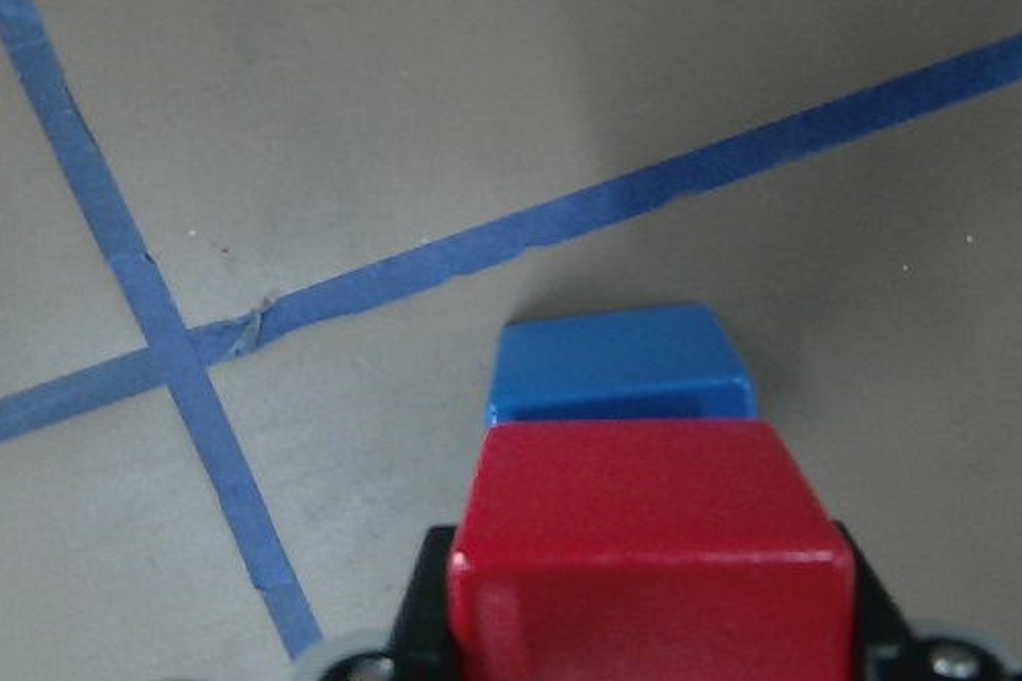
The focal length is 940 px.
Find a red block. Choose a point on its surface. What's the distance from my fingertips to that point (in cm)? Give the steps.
Where the fingertips would meet: pixel (634, 580), depth ≈ 16.0 cm
Red block: pixel (651, 569), depth ≈ 11.8 cm
Forward = object depth − fingertip depth = 11.8 − 16.0 = -4.2 cm
Right of the fingertips ≈ -0.1 cm
Down from the fingertips ≈ -1.7 cm
Straight-line distance = √(forward² + right² + down²) = √((-4.2)² + (-0.1)² + (-1.7)²) = 4.5 cm
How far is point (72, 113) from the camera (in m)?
0.21
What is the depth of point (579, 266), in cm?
21.8
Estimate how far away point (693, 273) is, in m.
0.22
